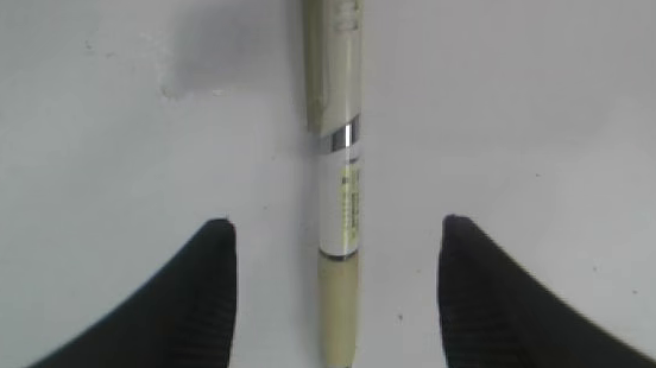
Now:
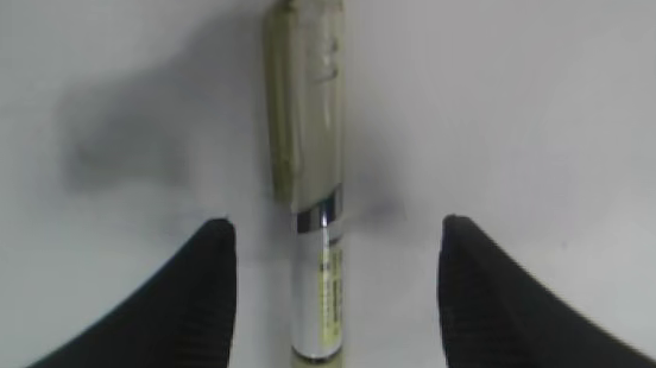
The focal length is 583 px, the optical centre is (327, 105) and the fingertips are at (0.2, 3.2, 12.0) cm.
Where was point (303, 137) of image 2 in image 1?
[330, 75]
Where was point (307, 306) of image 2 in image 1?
[330, 213]
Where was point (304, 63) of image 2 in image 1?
[333, 18]
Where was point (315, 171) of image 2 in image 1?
[339, 103]
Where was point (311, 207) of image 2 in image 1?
[336, 132]
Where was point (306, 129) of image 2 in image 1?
[332, 70]
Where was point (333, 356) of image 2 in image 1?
[351, 255]
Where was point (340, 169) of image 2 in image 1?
[359, 102]
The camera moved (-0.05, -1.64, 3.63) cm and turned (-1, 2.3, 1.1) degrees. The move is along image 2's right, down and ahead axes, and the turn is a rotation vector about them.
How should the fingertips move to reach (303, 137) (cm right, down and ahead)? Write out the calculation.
In image 1: (330, 75)
Lens distortion: small
Without the rotation = (330, 75) rotated by (1, -2.3, -1.1) degrees = (306, 65)
Disparity in y = 65 - 137 = -72 px
Pixels from centre = 65 - 105 = -40 px
Depth = (focal length * move down - pixels from centre * move ahead) / disparity = (583 * (-1.64) - (-40) * 3.63) / (-72) = (-956.12 - (-145.2)) / (-72) = -810.92 / (-72) = 11.3 cm
Right of the camera = (x - centre x) * depth / focal length = (303 - 327) * 11.3 / 583 = -0.5 cm
Down from the camera = (y - centre y) * depth / focal length = (137 - 105) * 11.3 / 583 = 0.6 cm
From the fingertips = (right, down, depth) - fingertips = (-0.5, 0.6, 11.3) - (0.2, 3.2, 12.0) = (-0.7, -2.6, -0.7) cm
Is that point where the fingertips would close? no
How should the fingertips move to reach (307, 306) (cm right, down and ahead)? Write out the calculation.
In image 1: (330, 213)
Lens distortion: small
Without the rotation = (330, 213) rotated by (1, -2.3, -1.1) degrees = (309, 203)
Disparity in y = 203 - 306 = -103 px
Pixels from centre = 203 - 105 = 98 px
Depth = (focal length * move down - pixels from centre * move ahead) / disparity = (583 * (-1.64) - 98 * 3.63) / (-103) = (-956.12 - 355.74) / (-103) = -1311.86 / (-103) = 12.7 cm
Right of the camera = (x - centre x) * depth / focal length = (307 - 327) * 12.7 / 583 = -0.4 cm
Down from the camera = (y - centre y) * depth / focal length = (306 - 105) * 12.7 / 583 = 4.4 cm
From the fingertips = (right, down, depth) - fingertips = (-0.4, 4.4, 12.7) - (0.2, 3.2, 12.0) = (-0.6, 1.2, 0.7) cm
Is that point where the fingertips would close? maybe
